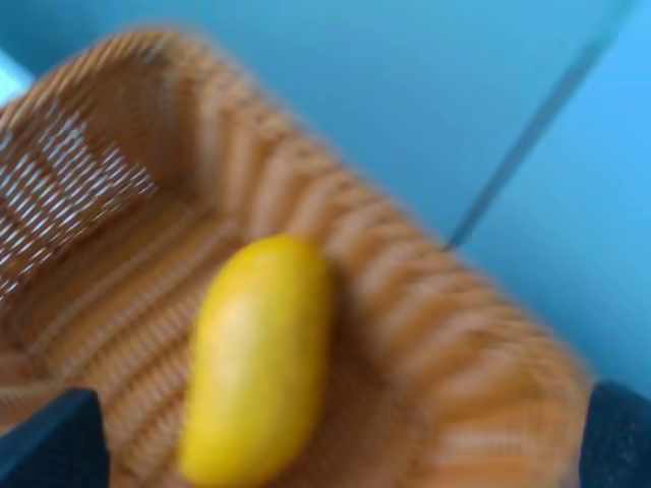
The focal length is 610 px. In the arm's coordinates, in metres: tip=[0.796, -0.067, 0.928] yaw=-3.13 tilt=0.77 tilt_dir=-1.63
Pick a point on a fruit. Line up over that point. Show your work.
Fruit: at (260, 346)
Where the gripper would land: (306, 459)
Error right in the image ≈ -0.022 m
Error up in the image ≈ 0.045 m
Image right, in the arm's axes = (cos(yaw), sin(yaw)) = (cos(-3.13), sin(-3.13)) = (-1.000, -0.012)
Image up, in the arm's axes = (-sin(yaw), cos(yaw)) = (0.012, -1.000)
Move = error right · image right + error up · image up = -0.022 · (-1.000, -0.012) + 0.045 · (0.012, -1.000) = (0.023, -0.045) m
Target = tip + move = (0.796, -0.067) + (0.023, -0.045) = (0.819, -0.112) m
Length of the move = √(0.023² + (-0.045)²) = 0.051 m
Already lined up (within 0.02 m)? 0.051 ≥ 0.02, so no
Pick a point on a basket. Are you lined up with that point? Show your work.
Basket: at (150, 162)
Where the gripper would land: (306, 459)
Error right in the image ≈ -0.092 m
Error up in the image ≈ 0.164 m
Image right, in the arm's axes = (cos(yaw), sin(yaw)) = (cos(-3.13), sin(-3.13)) = (-1.000, -0.012)
Image up, in the arm's axes = (-sin(yaw), cos(yaw)) = (0.012, -1.000)
Move = error right · image right + error up · image up = -0.092 · (-1.000, -0.012) + 0.164 · (0.012, -1.000) = (0.094, -0.163) m
Target = tip + move = (0.796, -0.067) + (0.094, -0.163) = (0.890, -0.230) m
Length of the move = √(0.094² + (-0.163)²) = 0.188 m
Lined up (within 0.02 m)? 0.188 ≥ 0.02, so no
